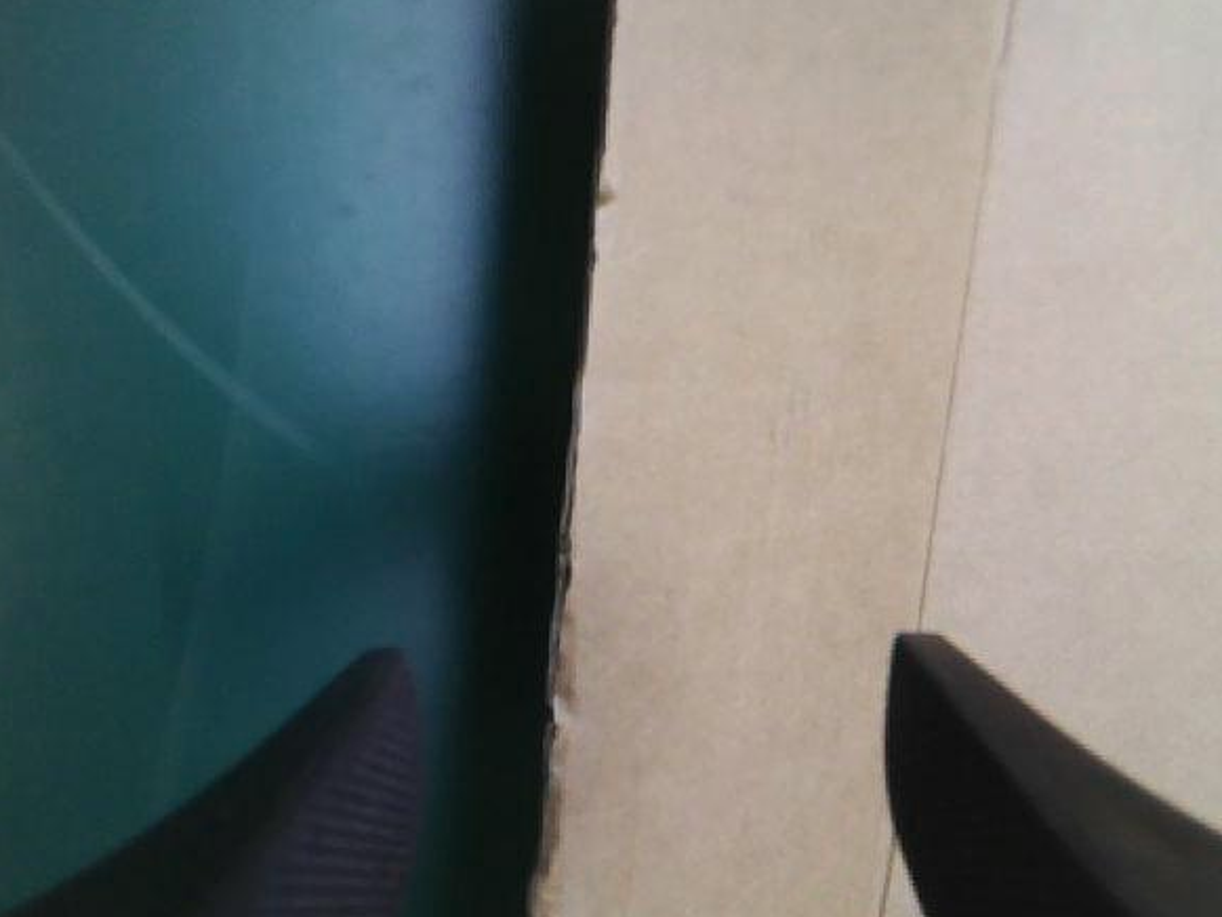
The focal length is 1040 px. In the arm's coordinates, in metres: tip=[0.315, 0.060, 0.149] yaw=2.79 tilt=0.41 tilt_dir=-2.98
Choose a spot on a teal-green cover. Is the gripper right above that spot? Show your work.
Teal-green cover: pixel (230, 306)
Where the gripper would land: (498, 551)
Error right in the picture ~ -0.042 m
Error up in the picture ~ 0.047 m
Picture right, in the arm's axes = (cos(yaw), sin(yaw)) = (cos(2.79), sin(2.79)) = (-0.939, 0.344)
Picture up, in the arm's axes = (-sin(yaw), cos(yaw)) = (-0.344, -0.939)
Move = error right * picture right + error up * picture up = -0.042 * (-0.939, 0.344) + 0.047 * (-0.344, -0.939) = (0.023, -0.059) m
New position = tip + move = (0.315, 0.060) + (0.023, -0.059) = (0.338, 0.001) m
Distance to move = sqrt(0.023**2 + (-0.059)**2) = 0.063 m
Lined up (within 0.02 m)? 0.063 >= 0.02, so no
